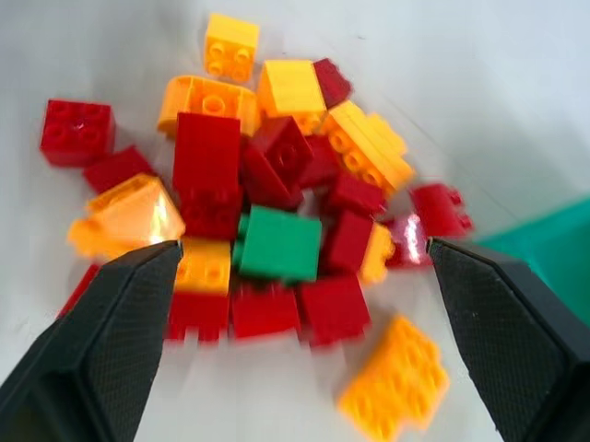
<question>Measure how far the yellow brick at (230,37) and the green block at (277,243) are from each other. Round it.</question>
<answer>Approx. 12 cm</answer>
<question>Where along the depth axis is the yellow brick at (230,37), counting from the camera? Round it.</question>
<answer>Approx. 20 cm</answer>
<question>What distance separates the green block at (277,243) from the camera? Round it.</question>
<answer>Approx. 17 cm</answer>
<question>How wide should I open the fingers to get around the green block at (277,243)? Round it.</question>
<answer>Approx. 4 cm</answer>
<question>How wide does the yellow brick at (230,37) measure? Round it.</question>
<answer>Approx. 3 cm</answer>
